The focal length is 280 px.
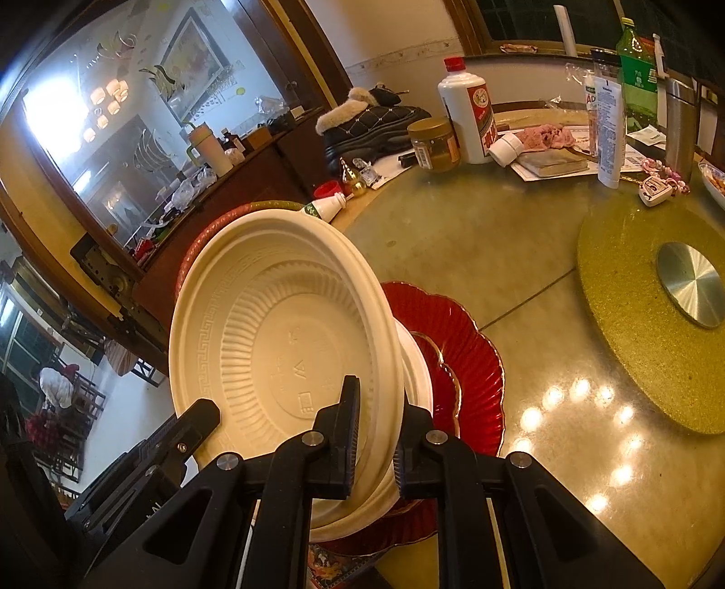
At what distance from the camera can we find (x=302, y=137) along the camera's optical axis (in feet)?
3.81

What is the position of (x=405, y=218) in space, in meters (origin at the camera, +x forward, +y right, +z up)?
(0.396, 0.052, 0.139)

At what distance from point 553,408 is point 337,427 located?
0.650ft

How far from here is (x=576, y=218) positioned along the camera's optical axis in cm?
27.7

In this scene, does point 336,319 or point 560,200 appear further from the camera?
point 560,200

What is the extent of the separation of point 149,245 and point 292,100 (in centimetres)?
109.9

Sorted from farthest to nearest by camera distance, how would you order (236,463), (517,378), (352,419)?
(517,378)
(352,419)
(236,463)

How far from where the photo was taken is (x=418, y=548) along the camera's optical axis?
0.527 ft

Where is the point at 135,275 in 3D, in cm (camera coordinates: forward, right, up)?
(76.8, -88.6, 13.9)

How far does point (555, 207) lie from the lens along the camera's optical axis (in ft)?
0.98

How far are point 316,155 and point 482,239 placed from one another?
1.25 meters

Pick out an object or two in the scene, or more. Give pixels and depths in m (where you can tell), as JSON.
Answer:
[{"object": "glossy table", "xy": [580, 399], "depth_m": 0.180}, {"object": "wall mirror", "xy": [104, 104]}, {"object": "white dish", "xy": [415, 363], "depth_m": 0.135}, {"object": "red scalloped plate", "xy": [471, 363], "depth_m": 0.172}]

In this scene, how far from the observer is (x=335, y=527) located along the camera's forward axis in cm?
8.9

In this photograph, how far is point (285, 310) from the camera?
152 mm

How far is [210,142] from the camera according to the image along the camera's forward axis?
2.817 ft

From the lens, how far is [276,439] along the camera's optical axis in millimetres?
148

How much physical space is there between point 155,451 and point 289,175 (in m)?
1.33

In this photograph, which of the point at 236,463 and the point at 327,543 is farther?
the point at 327,543
